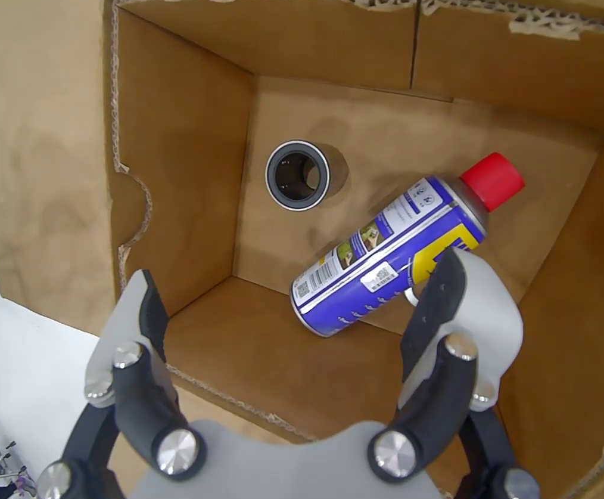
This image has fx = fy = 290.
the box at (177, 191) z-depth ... 219 mm.
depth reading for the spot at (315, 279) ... 248 mm.
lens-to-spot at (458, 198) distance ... 186 mm.
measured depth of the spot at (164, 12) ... 142 mm.
